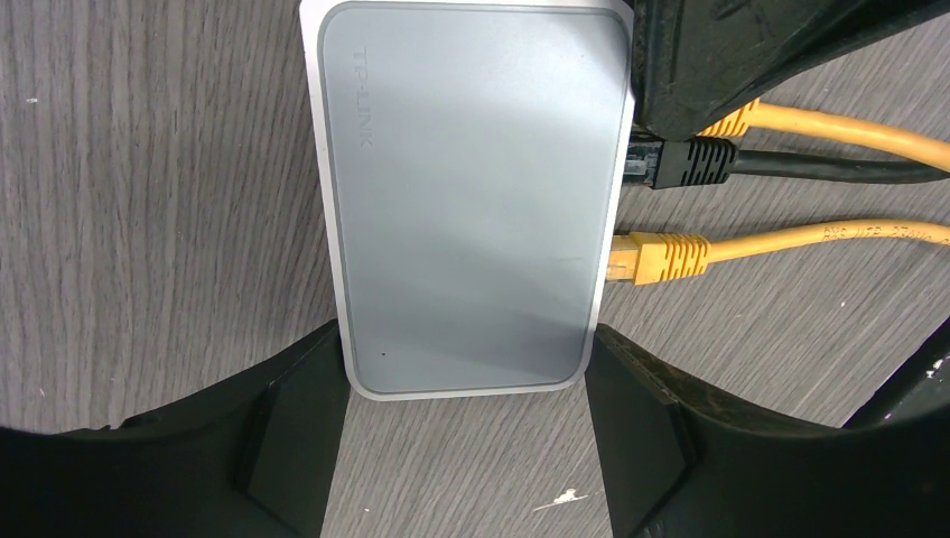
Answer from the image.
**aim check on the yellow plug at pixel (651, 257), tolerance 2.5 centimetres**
No

